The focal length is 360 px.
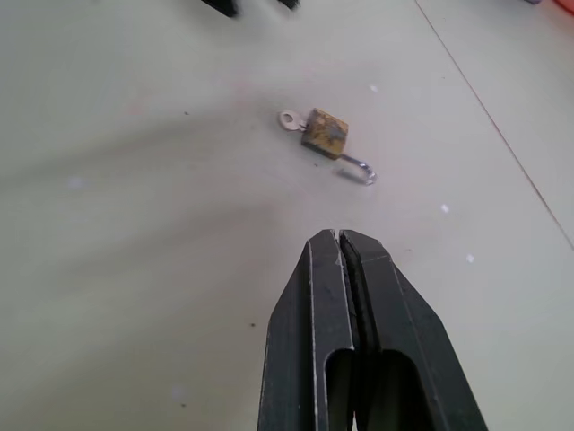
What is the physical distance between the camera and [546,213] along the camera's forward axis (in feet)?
0.909

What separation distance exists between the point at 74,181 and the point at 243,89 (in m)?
0.101

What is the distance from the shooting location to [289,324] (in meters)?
0.063

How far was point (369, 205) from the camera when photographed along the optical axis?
205mm

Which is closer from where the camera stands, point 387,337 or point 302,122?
point 387,337

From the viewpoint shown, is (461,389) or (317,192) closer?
(461,389)

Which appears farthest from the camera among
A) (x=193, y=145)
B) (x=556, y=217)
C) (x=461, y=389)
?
(x=556, y=217)

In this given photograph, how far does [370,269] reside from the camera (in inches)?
2.78

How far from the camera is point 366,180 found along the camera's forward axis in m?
0.211

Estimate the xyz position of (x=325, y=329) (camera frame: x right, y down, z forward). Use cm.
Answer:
(0.7, 2.0, 6.1)

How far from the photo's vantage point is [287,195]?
186mm

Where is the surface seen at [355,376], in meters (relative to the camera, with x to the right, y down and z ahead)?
(0.013, 0.028, 0.062)

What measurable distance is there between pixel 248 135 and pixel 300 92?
0.162ft

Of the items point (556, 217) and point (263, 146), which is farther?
point (556, 217)

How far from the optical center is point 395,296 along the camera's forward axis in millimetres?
66

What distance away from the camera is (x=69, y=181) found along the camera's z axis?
0.481 ft

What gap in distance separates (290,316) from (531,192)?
0.292 metres

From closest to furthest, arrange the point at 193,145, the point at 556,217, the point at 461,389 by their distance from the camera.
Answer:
the point at 461,389
the point at 193,145
the point at 556,217

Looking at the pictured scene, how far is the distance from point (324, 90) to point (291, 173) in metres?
0.068

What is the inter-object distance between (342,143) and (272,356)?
0.155 meters

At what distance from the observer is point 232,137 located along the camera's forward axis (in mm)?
186

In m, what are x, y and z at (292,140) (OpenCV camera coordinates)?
(0.006, -0.042, 0.201)
